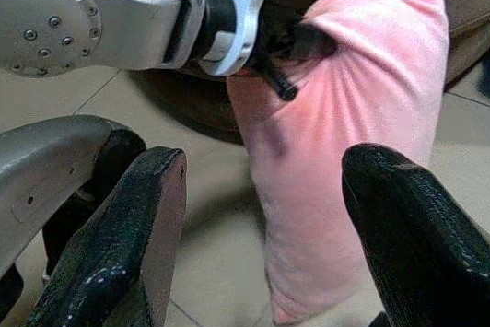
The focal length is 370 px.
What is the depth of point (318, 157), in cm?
35.0
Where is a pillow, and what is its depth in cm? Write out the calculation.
Pixel: (355, 117)
Edge pixels: (249, 156), (437, 118)
Span in pixels = √((437 − 249)² + (156 − 118)²) = 192 px
Actual span ≈ 18.8 cm
Depth = focal length × actual span ÷ span in pixels = 370 × 18.8 ÷ 192 = 36.2 cm
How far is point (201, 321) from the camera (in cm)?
54.3
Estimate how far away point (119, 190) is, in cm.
7.4
